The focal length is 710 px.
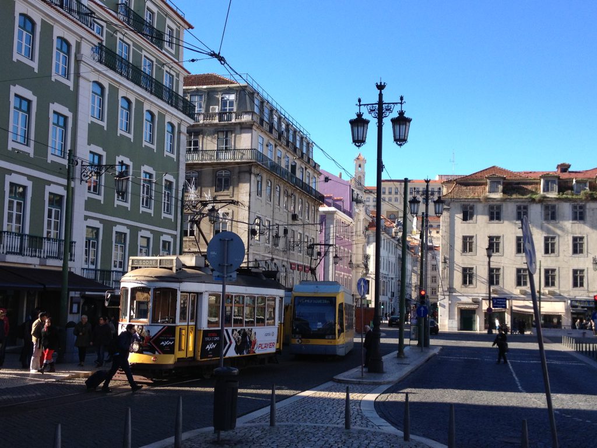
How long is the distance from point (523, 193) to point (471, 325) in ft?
44.9

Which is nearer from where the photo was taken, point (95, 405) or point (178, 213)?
point (95, 405)

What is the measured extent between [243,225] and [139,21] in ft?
65.8

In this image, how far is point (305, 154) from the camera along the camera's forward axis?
2591 inches

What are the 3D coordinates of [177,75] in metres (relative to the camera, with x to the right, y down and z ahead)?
(-6.60, -8.09, 38.97)

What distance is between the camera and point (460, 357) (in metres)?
32.1

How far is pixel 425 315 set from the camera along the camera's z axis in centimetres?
3325

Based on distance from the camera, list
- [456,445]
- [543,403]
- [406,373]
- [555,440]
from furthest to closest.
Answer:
[406,373]
[543,403]
[456,445]
[555,440]

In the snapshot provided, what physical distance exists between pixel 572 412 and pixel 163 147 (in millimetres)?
26745

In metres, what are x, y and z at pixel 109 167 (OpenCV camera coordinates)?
(-7.61, -2.29, 28.73)

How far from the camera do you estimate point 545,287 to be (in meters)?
67.2

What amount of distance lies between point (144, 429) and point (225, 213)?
40735mm

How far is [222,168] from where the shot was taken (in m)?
52.5

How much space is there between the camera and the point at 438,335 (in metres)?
58.8

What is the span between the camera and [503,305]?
67188 millimetres

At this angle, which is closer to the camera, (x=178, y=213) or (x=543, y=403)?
(x=543, y=403)

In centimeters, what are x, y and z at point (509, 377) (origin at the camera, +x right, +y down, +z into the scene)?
(680, 493, 2300)

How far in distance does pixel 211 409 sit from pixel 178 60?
93.1ft

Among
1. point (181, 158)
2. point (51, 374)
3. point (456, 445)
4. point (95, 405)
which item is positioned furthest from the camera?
point (181, 158)

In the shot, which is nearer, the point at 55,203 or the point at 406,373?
the point at 406,373

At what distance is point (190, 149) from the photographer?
53.7 metres

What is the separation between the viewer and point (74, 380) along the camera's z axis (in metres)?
18.8

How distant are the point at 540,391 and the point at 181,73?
1069 inches
